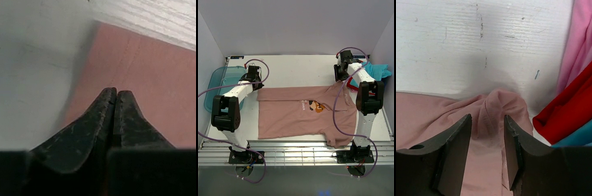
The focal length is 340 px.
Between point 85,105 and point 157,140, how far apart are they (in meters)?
0.130

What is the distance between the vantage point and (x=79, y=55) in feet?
0.685

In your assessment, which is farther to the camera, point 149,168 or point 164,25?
point 164,25

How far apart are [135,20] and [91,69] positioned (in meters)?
0.041

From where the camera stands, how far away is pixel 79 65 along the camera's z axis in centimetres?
21.0

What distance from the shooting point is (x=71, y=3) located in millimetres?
200

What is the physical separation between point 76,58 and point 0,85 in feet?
0.161

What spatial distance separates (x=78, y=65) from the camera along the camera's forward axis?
0.211m

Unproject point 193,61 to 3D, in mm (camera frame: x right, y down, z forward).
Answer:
(61, -23, 210)

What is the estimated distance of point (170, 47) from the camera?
207mm

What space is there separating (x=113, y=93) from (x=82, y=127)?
41 mm

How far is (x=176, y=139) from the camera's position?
8.80 inches

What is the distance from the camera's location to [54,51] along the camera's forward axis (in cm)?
20.8

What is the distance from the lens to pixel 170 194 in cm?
3.3

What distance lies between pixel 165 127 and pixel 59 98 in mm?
70

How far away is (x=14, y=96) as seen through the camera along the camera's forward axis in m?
0.216

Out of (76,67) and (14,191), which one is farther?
(76,67)

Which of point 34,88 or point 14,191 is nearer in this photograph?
point 14,191

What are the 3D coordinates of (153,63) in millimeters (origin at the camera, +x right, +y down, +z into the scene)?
(35, -22, 210)

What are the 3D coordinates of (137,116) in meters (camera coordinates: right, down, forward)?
(0.013, 0.006, 0.110)
